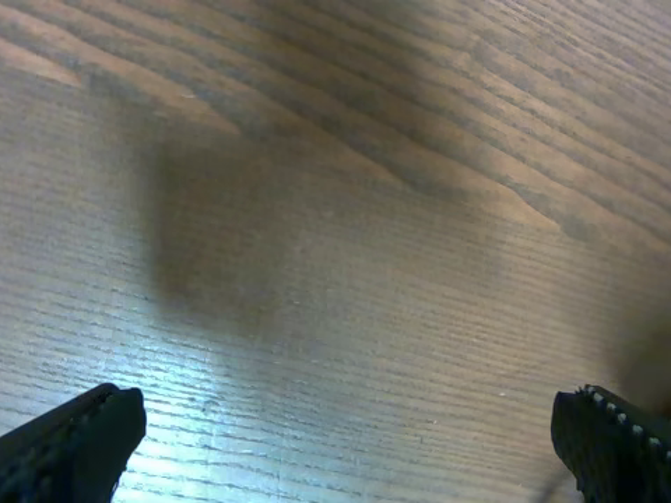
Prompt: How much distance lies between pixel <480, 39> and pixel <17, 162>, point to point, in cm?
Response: 20.3 centimeters

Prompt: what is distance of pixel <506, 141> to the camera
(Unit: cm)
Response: 21.6 centimeters

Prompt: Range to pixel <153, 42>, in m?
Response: 0.182 meters

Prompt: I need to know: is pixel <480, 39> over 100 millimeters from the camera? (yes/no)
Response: yes

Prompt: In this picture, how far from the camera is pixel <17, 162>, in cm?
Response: 17.2 centimeters

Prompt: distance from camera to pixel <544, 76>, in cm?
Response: 22.1 centimeters

